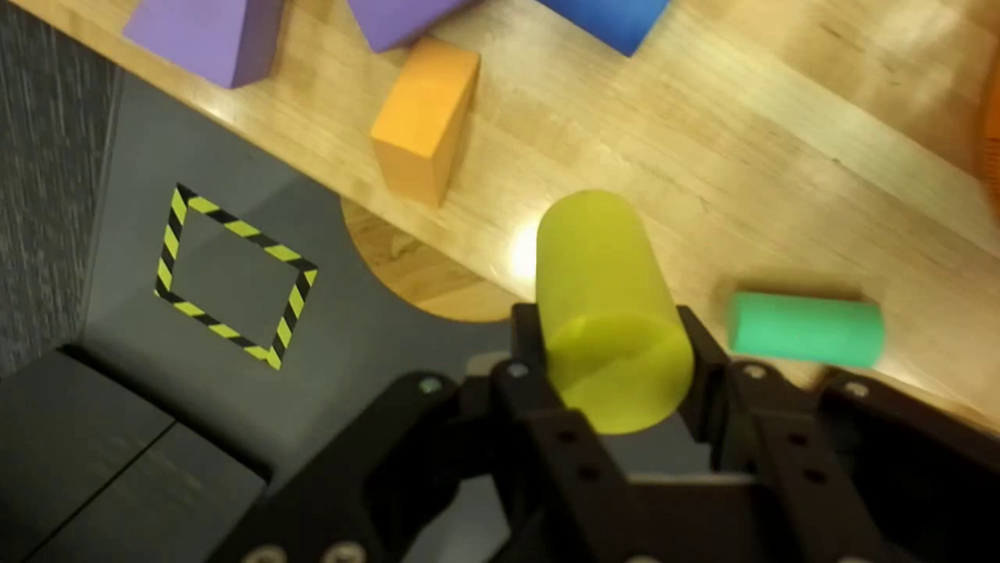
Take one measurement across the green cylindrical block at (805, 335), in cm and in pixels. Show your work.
Real size ≈ 3.5 cm
Endpoints: (804, 359), (809, 298)
Apparent size = √((809 - 804)² + (359 - 298)²) = 61 px
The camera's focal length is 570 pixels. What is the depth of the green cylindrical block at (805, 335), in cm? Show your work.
Depth = focal length · real size / apparent size = 570 · 3.5 / 61 = 32.7 cm
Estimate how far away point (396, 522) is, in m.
0.099
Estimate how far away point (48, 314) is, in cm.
195.6
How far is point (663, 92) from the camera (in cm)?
31.0
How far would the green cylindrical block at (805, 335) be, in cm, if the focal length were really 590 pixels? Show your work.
Depth = focal length · real size / apparent size = 590 · 3.5 / 61 = 33.9 cm
